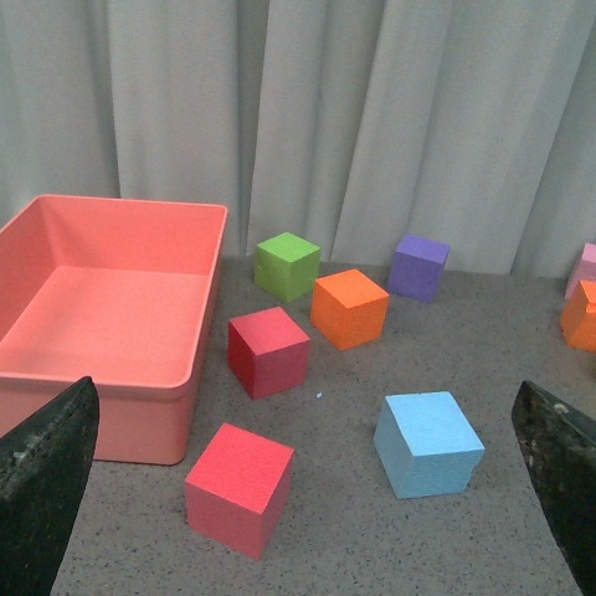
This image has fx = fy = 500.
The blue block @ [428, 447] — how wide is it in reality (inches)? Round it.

3 in

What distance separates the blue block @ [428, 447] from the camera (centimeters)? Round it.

38 cm

